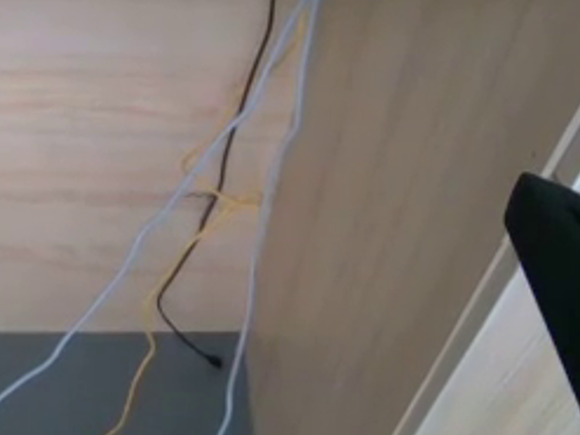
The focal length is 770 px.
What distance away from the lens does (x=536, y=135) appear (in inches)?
18.15

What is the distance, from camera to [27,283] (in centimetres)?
117.5

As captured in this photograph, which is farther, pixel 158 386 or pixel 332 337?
pixel 158 386

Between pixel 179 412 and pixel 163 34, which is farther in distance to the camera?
pixel 179 412

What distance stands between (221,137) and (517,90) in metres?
0.568

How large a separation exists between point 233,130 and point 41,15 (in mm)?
281

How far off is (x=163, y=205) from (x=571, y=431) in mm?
616

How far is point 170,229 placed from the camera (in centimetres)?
112.5

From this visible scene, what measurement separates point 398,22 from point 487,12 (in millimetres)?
150

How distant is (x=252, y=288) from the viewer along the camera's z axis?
1.218m

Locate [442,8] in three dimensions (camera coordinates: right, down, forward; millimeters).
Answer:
(109, -152, 597)

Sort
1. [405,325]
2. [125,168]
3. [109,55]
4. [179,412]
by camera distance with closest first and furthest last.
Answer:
[405,325] < [109,55] < [125,168] < [179,412]

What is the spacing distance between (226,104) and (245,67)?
58mm

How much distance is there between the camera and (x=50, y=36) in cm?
88.0

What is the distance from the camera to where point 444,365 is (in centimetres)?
57.2

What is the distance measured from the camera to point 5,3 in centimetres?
84.2

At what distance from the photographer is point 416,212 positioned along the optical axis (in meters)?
0.625

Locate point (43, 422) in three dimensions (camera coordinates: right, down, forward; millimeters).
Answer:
(-375, 315, 1157)

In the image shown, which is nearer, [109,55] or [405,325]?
[405,325]

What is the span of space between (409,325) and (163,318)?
70.5 cm

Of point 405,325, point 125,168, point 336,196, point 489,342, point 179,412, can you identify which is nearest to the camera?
point 489,342

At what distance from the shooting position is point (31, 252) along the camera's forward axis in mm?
1129

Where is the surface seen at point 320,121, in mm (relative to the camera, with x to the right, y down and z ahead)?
(32, -105, 881)
